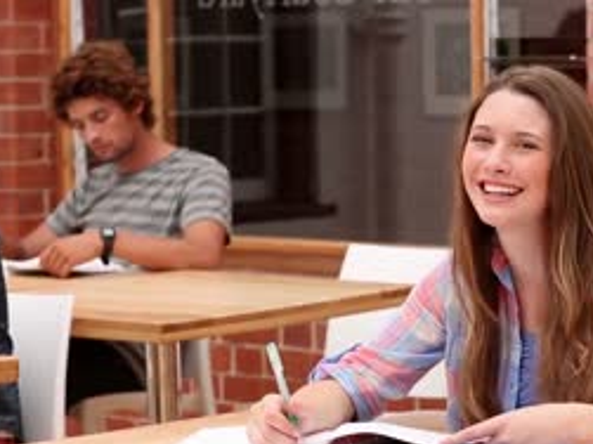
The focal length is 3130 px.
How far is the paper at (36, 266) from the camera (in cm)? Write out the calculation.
Endpoints: (3, 265), (124, 266)
Physical span ≈ 29.3 cm
Span in pixels = √((124 - 3)² + (266 - 265)²) = 121 px
Distance = focal length · physical span / span in pixels = 3130 · 29.3 / 121 = 757.9 cm
